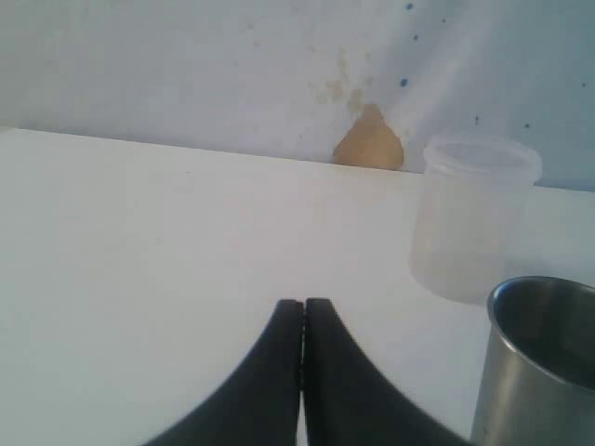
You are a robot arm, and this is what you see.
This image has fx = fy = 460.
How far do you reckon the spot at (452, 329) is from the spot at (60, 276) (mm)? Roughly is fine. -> Around 368mm, point to point.
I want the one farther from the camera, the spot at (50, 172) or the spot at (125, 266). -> I'd go with the spot at (50, 172).
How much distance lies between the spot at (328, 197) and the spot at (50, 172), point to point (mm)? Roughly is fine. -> Roughly 389mm in a straight line.
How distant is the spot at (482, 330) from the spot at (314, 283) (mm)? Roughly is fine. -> Approximately 156mm.
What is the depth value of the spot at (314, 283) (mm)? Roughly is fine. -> It's 454mm away.
